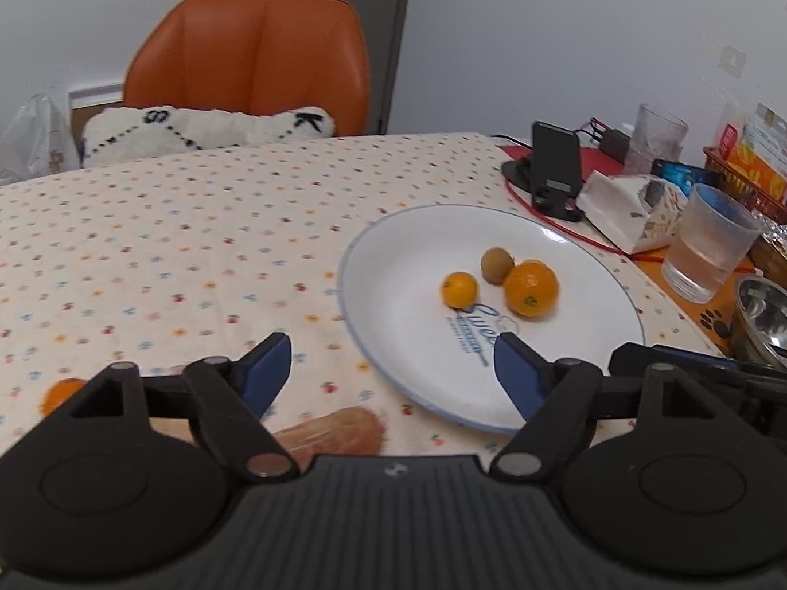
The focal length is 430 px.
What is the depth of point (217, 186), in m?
0.389
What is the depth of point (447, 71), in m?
1.451
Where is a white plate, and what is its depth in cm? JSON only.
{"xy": [435, 353], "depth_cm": 25.9}
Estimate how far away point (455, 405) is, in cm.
22.4
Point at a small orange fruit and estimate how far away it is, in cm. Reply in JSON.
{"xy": [530, 286], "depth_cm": 27.7}
